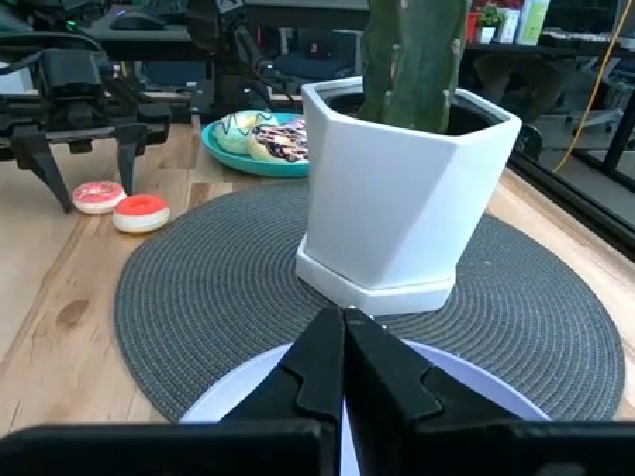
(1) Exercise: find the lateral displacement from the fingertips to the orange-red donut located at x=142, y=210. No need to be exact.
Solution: Taken left-right from the claw, the orange-red donut located at x=142, y=210 is located 0.15 m to the left.
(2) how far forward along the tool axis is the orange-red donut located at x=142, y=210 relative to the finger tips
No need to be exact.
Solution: Only counting the approach direction, the orange-red donut located at x=142, y=210 is forward of the fingertip plane by 0.31 m.
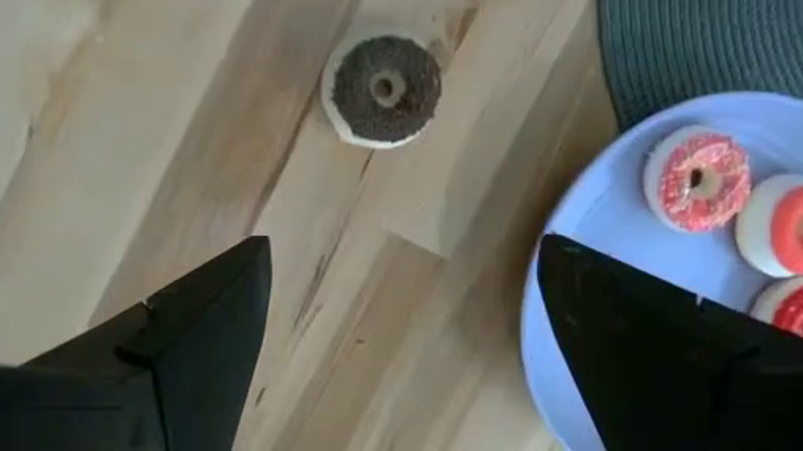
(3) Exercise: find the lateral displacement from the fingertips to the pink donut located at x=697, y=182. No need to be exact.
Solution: Taken left-right from the claw, the pink donut located at x=697, y=182 is located 0.15 m to the right.
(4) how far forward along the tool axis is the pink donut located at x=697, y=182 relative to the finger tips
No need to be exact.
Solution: Only counting the approach direction, the pink donut located at x=697, y=182 is forward of the fingertip plane by 0.13 m.
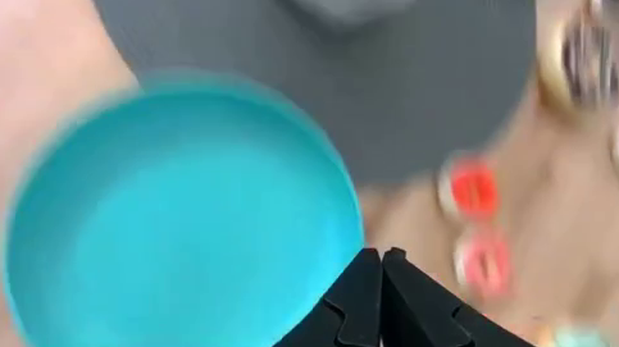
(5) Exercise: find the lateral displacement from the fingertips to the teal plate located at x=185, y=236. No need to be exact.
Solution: Taken left-right from the claw, the teal plate located at x=185, y=236 is located 0.11 m to the left.
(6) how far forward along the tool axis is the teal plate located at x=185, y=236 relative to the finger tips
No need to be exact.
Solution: Only counting the approach direction, the teal plate located at x=185, y=236 is forward of the fingertip plane by 0.14 m.
